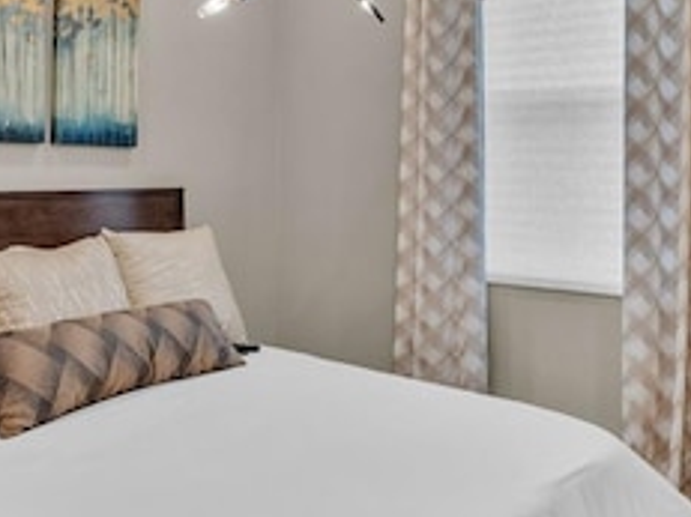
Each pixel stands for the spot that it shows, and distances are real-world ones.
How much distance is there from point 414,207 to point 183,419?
154cm

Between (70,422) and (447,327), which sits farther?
(447,327)

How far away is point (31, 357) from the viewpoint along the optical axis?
2.31 metres

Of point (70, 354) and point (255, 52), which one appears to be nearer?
point (70, 354)

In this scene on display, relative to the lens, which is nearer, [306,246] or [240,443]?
[240,443]

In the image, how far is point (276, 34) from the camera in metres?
4.00

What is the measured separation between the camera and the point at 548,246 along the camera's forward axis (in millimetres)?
3272

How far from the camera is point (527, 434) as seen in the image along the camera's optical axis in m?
2.15

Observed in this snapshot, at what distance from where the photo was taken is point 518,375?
11.1 ft

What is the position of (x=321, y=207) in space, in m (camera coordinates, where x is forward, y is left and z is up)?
(3.94, 0.11, 0.26)

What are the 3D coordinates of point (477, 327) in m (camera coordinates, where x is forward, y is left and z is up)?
(3.35, -0.54, -0.27)

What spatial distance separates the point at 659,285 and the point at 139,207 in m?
2.06

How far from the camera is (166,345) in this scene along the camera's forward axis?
262 centimetres

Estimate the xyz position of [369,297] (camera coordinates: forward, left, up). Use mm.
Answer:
(3805, -116, -166)

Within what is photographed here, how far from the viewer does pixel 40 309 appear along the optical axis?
264 centimetres

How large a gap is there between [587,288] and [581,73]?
2.75 feet

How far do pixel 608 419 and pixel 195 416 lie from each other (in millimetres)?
1664

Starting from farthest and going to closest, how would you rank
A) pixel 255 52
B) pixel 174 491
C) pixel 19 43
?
pixel 255 52, pixel 19 43, pixel 174 491

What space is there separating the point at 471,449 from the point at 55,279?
1483mm

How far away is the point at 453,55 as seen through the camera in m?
3.28

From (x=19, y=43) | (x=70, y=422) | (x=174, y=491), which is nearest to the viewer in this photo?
(x=174, y=491)

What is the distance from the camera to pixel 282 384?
258 cm

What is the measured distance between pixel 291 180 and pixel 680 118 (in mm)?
1932
